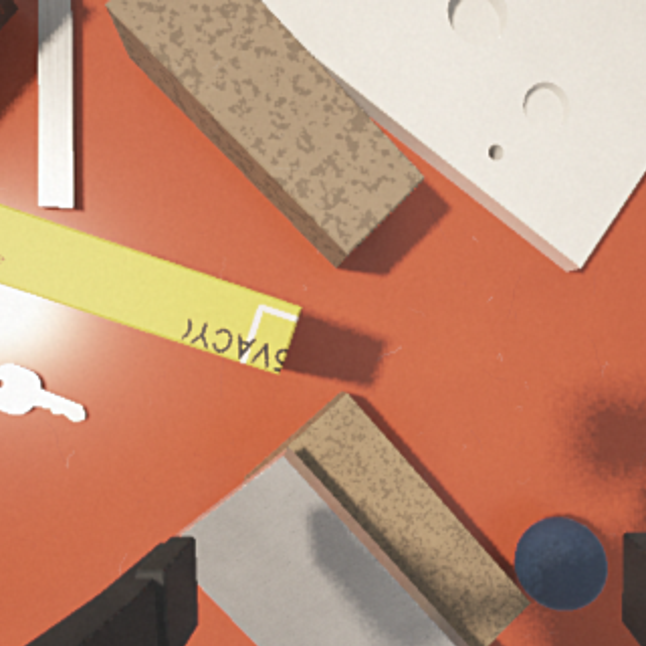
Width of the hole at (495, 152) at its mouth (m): 0.007
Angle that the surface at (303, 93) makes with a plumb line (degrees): 90
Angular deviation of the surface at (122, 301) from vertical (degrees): 90
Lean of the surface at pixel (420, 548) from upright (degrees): 90
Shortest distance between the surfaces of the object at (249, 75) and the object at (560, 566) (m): 0.144
